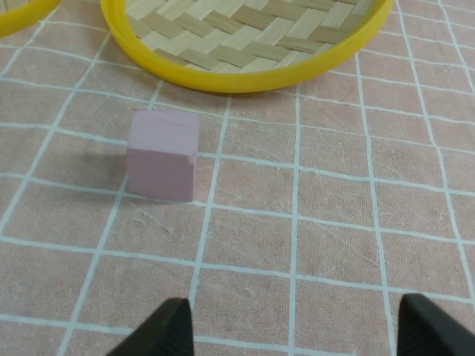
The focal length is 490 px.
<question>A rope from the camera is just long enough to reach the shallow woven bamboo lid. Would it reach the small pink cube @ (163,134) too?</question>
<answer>Yes.</answer>
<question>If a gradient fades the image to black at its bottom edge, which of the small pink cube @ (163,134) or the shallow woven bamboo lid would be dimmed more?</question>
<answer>The small pink cube.</answer>
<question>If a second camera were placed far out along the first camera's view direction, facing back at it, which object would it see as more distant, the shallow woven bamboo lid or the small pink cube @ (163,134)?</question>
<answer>The small pink cube.</answer>
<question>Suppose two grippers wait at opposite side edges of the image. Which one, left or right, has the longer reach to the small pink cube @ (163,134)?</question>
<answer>Right.</answer>
